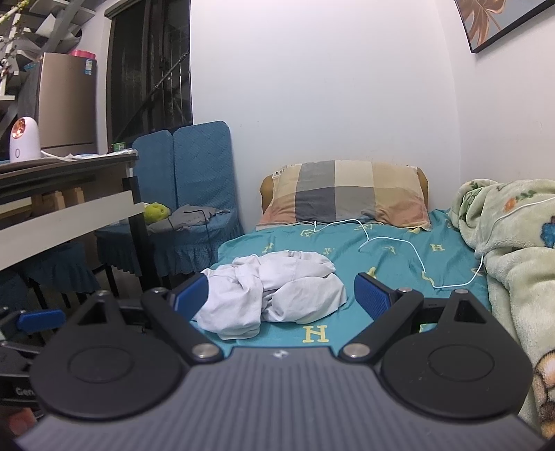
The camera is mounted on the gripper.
The spot at (473, 60) lies at roughly eighty-three centimetres from the camera.
Of the spot at (369, 207) and the spot at (173, 181), the more remote from the camera is the spot at (173, 181).
The distance from the camera to the spot at (406, 62) exceeds that to the spot at (417, 219) by twenty centimetres.
Comparing the spot at (301, 70) with the spot at (63, 255), the object at greater depth is the spot at (301, 70).
distance from the spot at (406, 62) to the spot at (369, 207) is roughly ninety centimetres
The distance of the spot at (173, 181) from the spot at (63, 255) is about seventy-eight centimetres.
